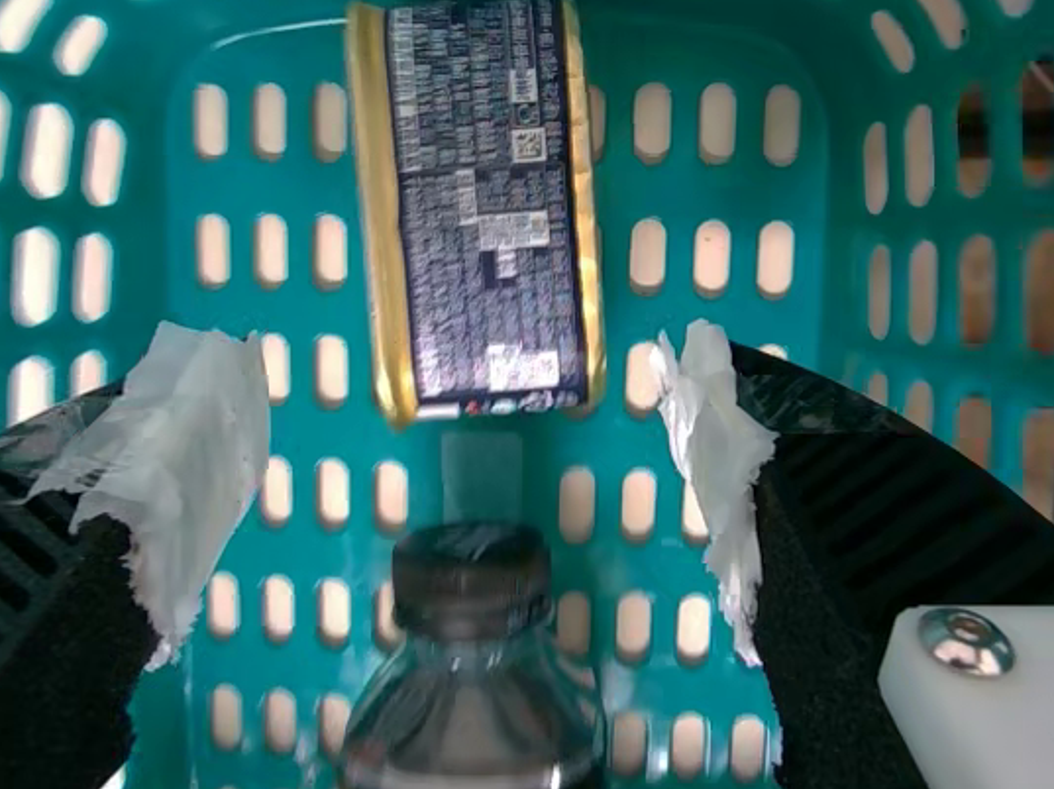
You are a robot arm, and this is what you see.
> Along whichever side is longest, how long is the can? Report lengths in mm.
92 mm.
> Give your best guess for how wide the can is. Report lengths in mm.
52 mm.
